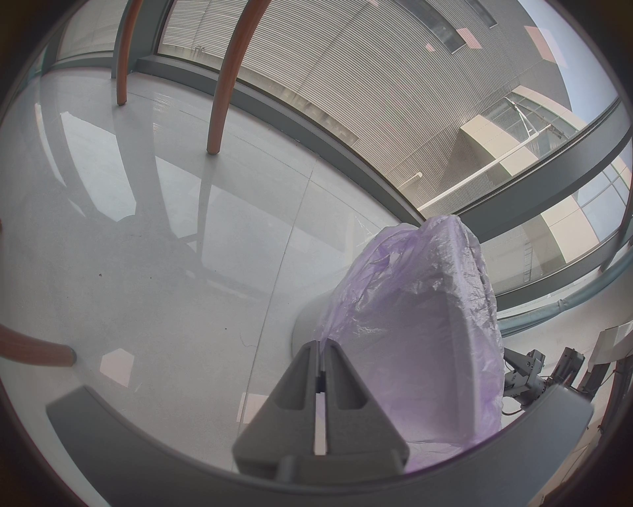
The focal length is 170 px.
Question: The spot at 220,389 and the spot at 281,245: how much farther off is the second one (centimetres)?
Answer: Around 13.2 cm

Question: The spot at 228,183 and the spot at 326,209: how much farther off is the second one (centimetres)?
Answer: Around 12.1 cm

Question: The spot at 306,229 and the spot at 369,200: how much farther off is the second one (centimetres)?
Answer: Around 19.7 cm

Question: Give the 3D distance separating the spot at 196,190 and the spot at 220,389. (in centimetres)
Answer: Around 29.8 cm

Question: How far into the scene is the spot at 196,190, counting from the camera (centimetres)?
Answer: Around 24.0 cm

